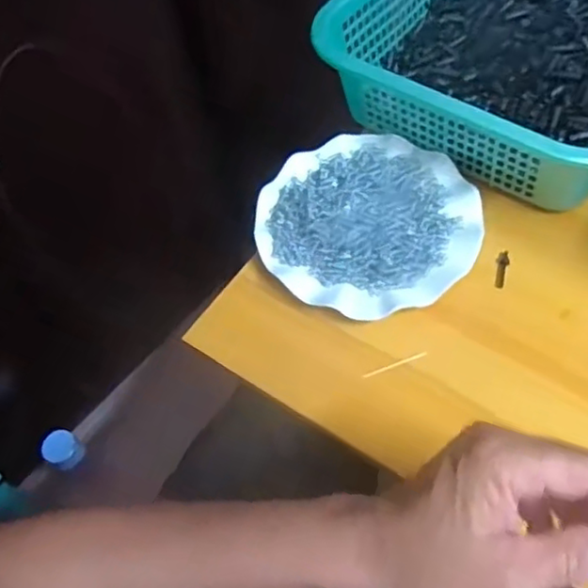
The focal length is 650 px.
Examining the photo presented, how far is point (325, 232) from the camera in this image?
0.532m

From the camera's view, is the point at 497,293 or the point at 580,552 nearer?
the point at 580,552

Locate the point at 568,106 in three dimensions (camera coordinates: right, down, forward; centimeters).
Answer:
(22.7, -15.5, 53.9)

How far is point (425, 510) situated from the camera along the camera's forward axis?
0.993ft

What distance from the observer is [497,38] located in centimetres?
59.7

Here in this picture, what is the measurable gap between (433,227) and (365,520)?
0.940 feet

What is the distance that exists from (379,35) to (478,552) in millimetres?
509

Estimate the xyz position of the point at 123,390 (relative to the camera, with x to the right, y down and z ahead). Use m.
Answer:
(-0.274, 0.156, 1.055)

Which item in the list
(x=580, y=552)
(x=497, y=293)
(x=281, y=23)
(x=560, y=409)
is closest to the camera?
(x=580, y=552)

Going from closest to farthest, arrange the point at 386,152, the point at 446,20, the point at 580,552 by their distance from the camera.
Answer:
the point at 580,552
the point at 386,152
the point at 446,20

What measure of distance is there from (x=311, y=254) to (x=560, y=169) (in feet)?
0.682

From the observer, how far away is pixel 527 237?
54.5 centimetres

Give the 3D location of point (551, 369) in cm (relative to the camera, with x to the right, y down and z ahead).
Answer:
(19.1, 5.6, 48.4)

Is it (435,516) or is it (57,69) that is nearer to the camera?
(435,516)

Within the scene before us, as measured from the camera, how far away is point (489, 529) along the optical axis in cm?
29.3

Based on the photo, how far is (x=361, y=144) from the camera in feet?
1.941

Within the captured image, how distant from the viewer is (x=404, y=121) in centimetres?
57.3

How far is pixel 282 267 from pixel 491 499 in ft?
0.912

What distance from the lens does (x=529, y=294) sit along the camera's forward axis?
0.519 m

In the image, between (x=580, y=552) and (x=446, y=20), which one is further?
(x=446, y=20)

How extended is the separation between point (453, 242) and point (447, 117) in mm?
106

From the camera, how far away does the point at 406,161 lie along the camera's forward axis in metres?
0.578

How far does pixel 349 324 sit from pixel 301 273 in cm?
6.0
